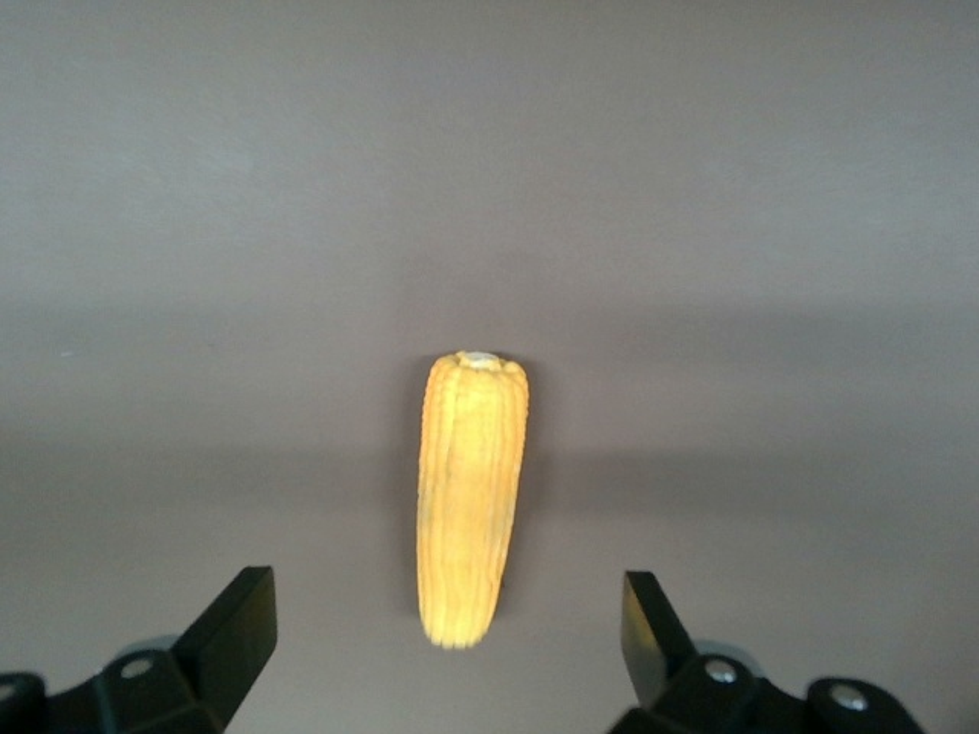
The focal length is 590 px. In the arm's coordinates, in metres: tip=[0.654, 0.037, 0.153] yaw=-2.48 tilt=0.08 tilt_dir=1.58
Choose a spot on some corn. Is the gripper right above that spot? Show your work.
Corn: at (478, 393)
Going straight down, the gripper lands at: (479, 455)
Offset right in the picture ≈ 0.000 m
Offset up in the picture ≈ 0.028 m
Picture right, in the arm's axes = (cos(yaw), sin(yaw)) = (cos(-2.48), sin(-2.48)) = (-0.789, -0.614)
Picture up, in the arm's axes = (-sin(yaw), cos(yaw)) = (0.614, -0.789)
Move = offset right × picture right + offset up × picture up = 0.000 × (-0.789, -0.614) + 0.028 × (0.614, -0.789) = (0.017, -0.022) m
New position = tip + move = (0.654, 0.037) + (0.017, -0.022) = (0.671, 0.015) m
Distance to move = √(0.017² + (-0.022)²) = 0.028 m
Lined up (within 0.02 m)? 0.028 ≥ 0.02, so no
